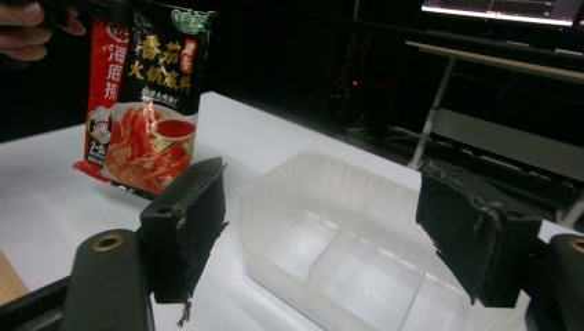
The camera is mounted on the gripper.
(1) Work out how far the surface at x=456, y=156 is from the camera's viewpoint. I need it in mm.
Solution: The camera is 1981 millimetres from the surface at x=456, y=156.
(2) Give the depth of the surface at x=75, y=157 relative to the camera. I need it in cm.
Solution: Estimated at 46.4 centimetres.
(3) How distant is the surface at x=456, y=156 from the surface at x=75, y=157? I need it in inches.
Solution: Just about 82.4 inches.
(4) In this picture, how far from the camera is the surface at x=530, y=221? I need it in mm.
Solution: About 65 millimetres.
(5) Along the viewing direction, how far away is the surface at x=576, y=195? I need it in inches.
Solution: I'd say 66.9 inches.
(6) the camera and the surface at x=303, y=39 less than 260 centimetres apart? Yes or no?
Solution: Yes.
